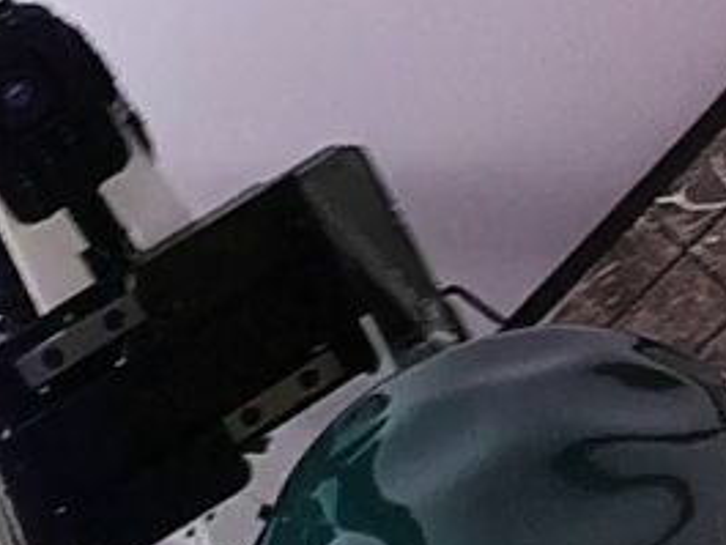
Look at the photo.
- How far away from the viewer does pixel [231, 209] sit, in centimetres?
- 24.5 centimetres or so.
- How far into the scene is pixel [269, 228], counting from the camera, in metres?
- Pixel [269, 228] sits about 0.250 metres away.
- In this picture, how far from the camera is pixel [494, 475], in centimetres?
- Estimated at 8.5 centimetres.
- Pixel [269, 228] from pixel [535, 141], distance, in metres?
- Roughly 0.623 metres.
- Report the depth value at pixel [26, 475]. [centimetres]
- Roughly 23.7 centimetres.
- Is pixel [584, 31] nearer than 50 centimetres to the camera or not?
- No
